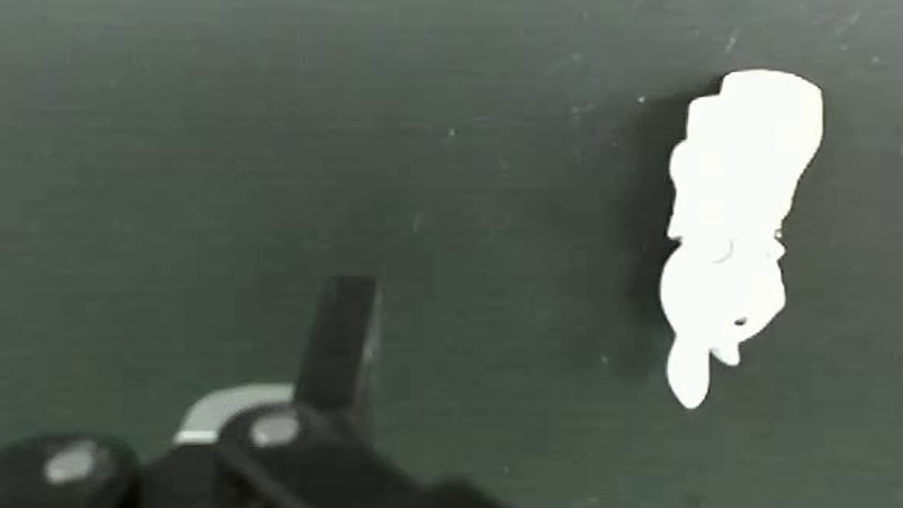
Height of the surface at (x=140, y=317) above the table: 0.0 centimetres
